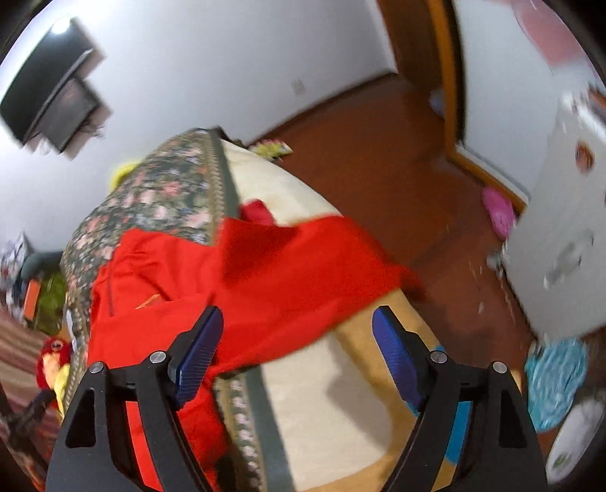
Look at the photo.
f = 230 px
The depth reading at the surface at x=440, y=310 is 63.3 centimeters.
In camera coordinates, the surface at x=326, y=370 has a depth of 18.2 centimeters.
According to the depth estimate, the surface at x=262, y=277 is 23.8 centimeters from the camera.
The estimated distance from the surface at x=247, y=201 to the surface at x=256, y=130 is 123.4 centimeters.
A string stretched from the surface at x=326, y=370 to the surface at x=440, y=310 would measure 63.7 centimeters.
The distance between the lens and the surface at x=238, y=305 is 21.9 centimeters.
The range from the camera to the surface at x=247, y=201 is 41.7 centimeters.
